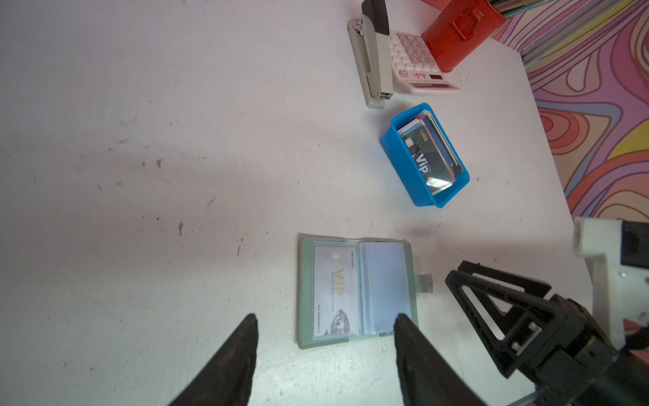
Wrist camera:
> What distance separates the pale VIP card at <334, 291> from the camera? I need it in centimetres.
Roughly 25.1 centimeters
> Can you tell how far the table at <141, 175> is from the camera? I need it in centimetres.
Roughly 21.2 centimeters
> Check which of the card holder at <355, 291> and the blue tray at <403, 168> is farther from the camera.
The blue tray
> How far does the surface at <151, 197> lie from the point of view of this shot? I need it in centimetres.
Roughly 21.2 centimeters
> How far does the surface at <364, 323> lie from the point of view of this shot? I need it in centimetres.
Roughly 25.5 centimeters
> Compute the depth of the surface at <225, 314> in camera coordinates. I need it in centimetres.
Roughly 21.3 centimeters
